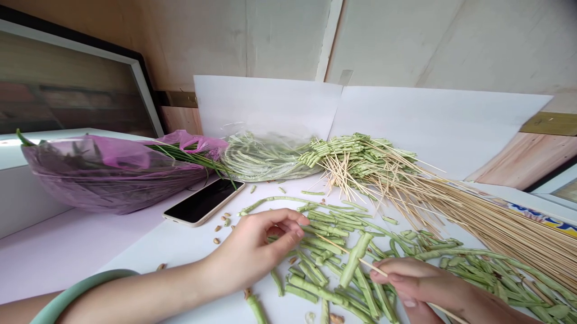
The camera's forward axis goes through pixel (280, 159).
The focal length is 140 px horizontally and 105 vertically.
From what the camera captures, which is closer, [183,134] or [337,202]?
[337,202]

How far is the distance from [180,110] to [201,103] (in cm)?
12.7

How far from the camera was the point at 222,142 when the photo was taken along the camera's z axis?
0.382 meters

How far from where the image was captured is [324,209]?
0.295m

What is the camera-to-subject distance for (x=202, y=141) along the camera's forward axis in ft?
1.169

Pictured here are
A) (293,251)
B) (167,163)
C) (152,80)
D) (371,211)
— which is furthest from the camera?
(152,80)

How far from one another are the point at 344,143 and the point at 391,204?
0.230m

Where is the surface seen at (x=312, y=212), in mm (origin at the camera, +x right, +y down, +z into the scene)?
(65, 143, 284)

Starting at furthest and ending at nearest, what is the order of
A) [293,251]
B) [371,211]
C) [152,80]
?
[152,80] → [371,211] → [293,251]

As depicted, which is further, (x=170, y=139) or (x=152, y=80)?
(x=152, y=80)

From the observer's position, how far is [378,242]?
9.07 inches

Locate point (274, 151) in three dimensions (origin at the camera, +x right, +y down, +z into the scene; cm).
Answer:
(-1.7, -3.4, 44.5)

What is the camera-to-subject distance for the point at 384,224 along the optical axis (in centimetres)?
27.3

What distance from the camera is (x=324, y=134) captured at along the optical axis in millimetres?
501

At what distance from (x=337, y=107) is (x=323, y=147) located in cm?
20.8

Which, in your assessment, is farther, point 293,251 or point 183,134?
point 183,134

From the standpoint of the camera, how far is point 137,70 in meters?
0.462

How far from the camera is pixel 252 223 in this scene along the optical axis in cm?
15.1

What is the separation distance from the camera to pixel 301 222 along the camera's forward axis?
18.0 cm

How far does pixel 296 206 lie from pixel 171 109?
69.7 centimetres

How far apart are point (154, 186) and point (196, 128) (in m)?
0.450

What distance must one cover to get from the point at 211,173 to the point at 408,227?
1.502ft

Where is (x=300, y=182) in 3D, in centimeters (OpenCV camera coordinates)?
(6.1, 8.7, 40.9)
